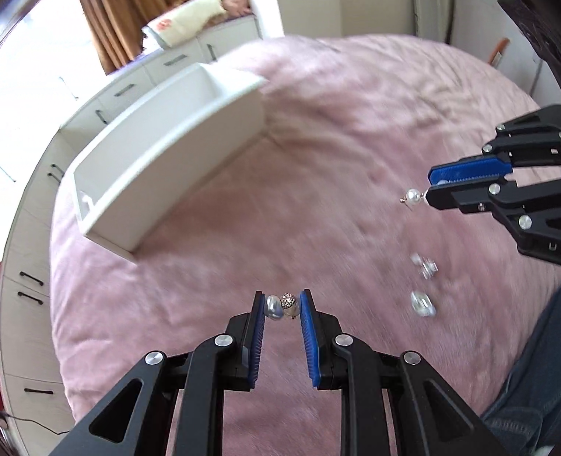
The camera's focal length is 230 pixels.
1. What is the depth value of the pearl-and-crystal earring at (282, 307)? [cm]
11.0 cm.
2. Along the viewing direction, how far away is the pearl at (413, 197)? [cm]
13.7 cm.
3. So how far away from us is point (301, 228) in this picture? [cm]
24.7 cm.
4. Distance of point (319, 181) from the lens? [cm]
27.1 cm.
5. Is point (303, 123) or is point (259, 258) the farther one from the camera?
Point (303, 123).
